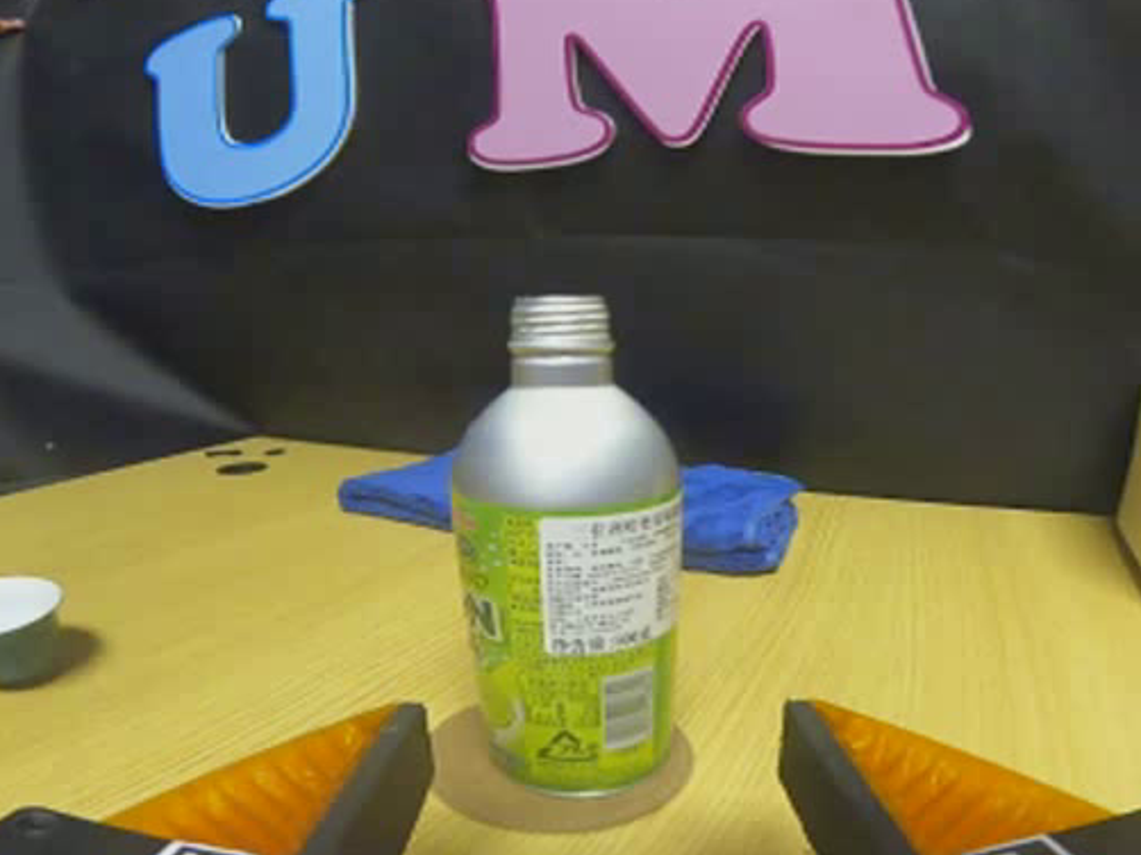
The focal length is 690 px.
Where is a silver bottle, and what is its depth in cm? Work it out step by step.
Location: (562, 453)
Edge pixels: (460, 544), (678, 544)
Apparent size = 678 - 460 = 218 px
Real size ≈ 6.1 cm
Depth = focal length × real size / apparent size = 690 × 6.1 / 218 = 19.3 cm
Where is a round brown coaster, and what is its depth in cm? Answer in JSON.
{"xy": [471, 787], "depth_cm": 20.8}
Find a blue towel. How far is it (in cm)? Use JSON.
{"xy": [735, 503], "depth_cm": 43.6}
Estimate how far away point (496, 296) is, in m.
0.55
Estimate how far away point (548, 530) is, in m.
0.18
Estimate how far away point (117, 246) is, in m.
0.56
